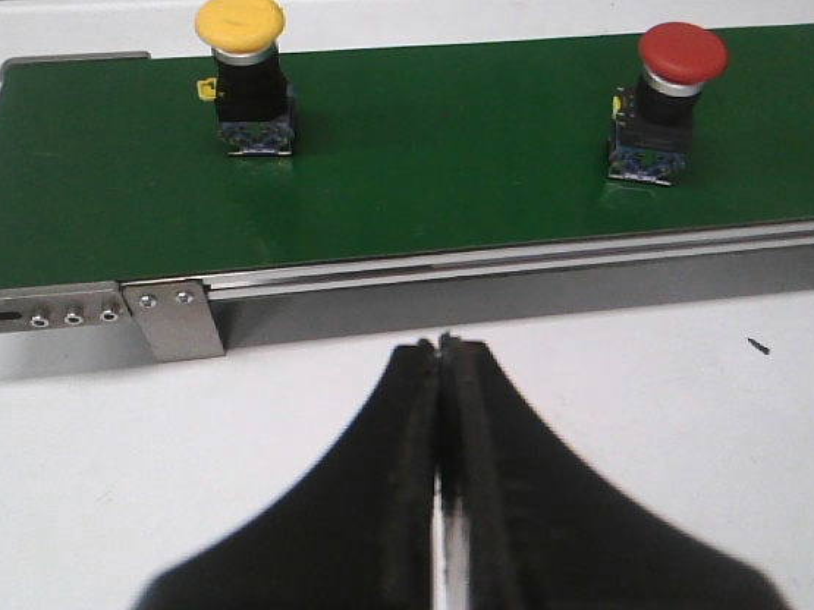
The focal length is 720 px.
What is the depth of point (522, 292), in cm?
41.1
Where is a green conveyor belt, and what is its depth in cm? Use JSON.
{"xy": [439, 147], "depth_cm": 37.9}
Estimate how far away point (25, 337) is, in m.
0.373
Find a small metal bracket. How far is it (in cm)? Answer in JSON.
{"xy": [172, 313], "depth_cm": 33.5}
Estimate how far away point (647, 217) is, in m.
0.354
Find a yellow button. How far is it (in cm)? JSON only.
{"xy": [239, 22], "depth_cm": 32.1}
